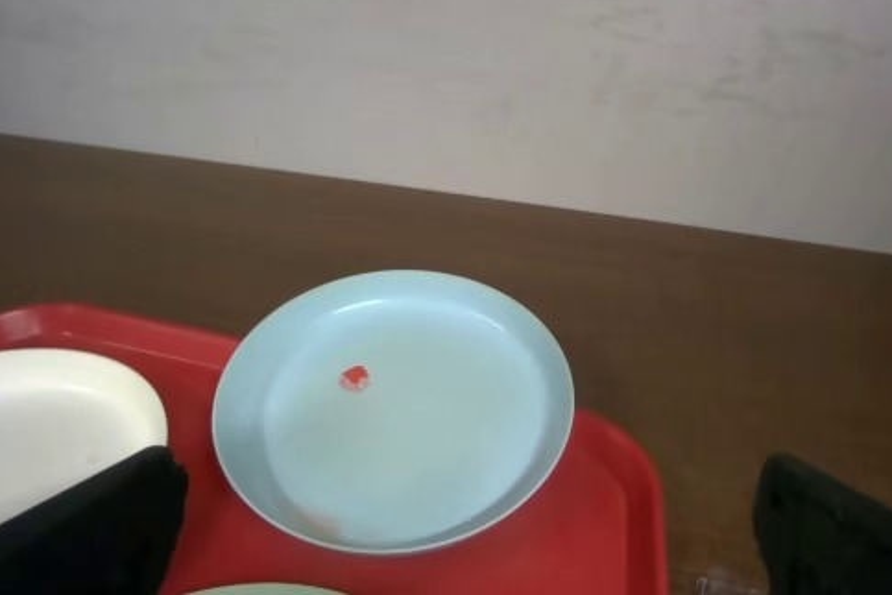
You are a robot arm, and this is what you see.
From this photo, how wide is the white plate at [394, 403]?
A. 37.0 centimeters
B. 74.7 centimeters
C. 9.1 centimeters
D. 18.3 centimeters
D
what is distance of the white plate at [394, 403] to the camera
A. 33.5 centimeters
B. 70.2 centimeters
A
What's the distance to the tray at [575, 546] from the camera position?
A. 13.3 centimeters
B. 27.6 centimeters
B
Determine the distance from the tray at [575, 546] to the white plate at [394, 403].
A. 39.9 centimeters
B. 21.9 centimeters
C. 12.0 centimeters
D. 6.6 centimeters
C
